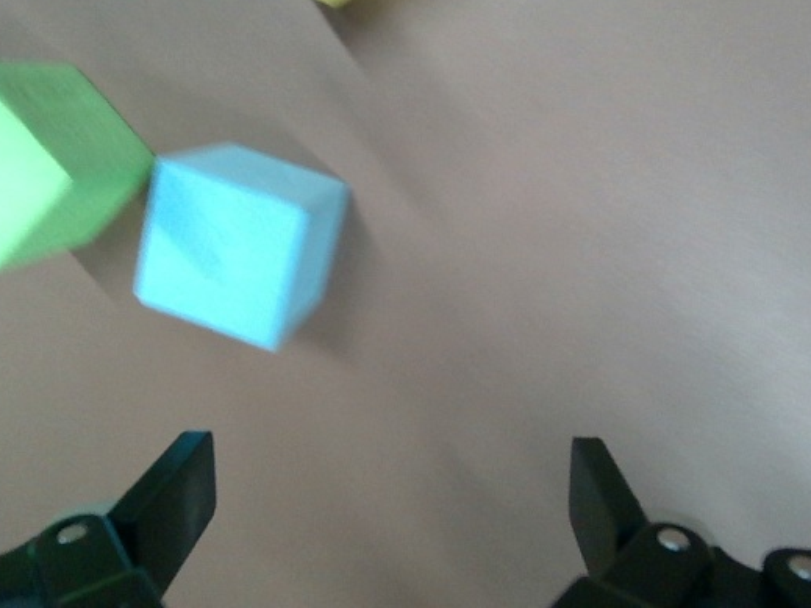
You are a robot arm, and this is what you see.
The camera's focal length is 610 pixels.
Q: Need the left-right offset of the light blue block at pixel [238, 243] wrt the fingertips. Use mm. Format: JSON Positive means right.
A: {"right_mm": -62}
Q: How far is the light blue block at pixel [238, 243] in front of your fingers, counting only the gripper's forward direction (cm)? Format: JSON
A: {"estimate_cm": 6.7}
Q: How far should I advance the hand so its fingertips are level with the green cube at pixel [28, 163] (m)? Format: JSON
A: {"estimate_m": 0.075}
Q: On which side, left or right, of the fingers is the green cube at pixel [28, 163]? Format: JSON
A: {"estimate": "left"}
